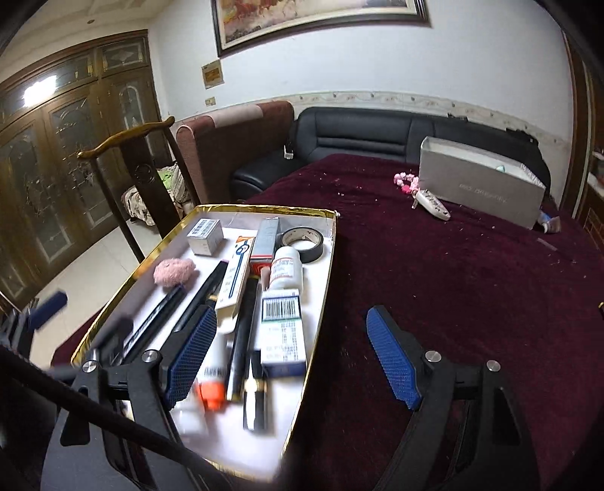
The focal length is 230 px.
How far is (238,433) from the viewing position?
0.14 metres

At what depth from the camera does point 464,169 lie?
1.048ft

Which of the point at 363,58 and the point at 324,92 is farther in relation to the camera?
the point at 324,92

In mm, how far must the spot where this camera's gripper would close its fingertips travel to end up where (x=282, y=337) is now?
57

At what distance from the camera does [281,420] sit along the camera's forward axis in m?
0.14

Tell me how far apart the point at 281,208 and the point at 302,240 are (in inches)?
2.25

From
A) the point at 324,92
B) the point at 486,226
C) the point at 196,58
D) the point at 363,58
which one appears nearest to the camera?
the point at 486,226

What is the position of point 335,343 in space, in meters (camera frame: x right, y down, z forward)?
(0.043, 0.088, 0.200)

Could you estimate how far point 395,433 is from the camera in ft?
0.40

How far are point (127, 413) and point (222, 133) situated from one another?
4.404 ft

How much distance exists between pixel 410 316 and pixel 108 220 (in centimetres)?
306.7

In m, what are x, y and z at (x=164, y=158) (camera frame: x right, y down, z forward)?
(-1.679, -1.201, 2.632)

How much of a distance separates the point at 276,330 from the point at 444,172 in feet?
1.32

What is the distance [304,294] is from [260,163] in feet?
4.25

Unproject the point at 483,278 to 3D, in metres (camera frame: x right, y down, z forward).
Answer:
(0.251, 0.040, 0.223)

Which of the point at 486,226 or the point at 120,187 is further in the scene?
the point at 120,187

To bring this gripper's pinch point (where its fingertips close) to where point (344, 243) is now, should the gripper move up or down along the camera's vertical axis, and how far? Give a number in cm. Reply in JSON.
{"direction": "up", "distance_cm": 4.2}

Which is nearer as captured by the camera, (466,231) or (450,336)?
(450,336)

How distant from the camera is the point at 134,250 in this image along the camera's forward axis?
28.45 inches

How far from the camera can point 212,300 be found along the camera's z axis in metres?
0.24

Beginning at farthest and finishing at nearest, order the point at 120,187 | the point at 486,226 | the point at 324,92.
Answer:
the point at 120,187 → the point at 324,92 → the point at 486,226

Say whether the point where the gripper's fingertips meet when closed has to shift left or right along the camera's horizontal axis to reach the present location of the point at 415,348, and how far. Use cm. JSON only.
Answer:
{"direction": "right", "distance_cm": 4.8}

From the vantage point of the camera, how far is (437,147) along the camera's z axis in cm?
45.7

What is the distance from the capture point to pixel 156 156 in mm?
2531

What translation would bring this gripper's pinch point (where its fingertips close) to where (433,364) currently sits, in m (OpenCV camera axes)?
(0.051, 0.005, -0.065)

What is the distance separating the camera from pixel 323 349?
196mm

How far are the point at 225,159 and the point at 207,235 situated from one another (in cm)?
113.6
